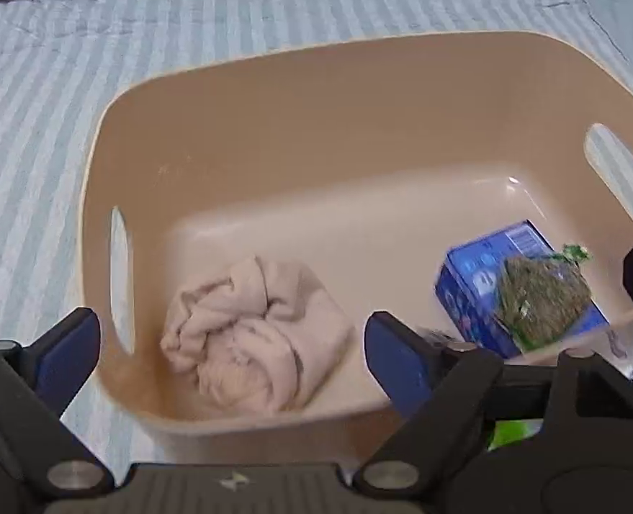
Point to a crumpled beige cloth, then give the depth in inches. (255, 339), 10.0 inches
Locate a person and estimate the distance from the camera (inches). no person in this image
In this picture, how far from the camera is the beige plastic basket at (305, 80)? 11.8 inches
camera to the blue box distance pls 11.2 inches
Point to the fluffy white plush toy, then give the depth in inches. no fluffy white plush toy in this image
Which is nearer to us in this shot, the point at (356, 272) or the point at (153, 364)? the point at (153, 364)
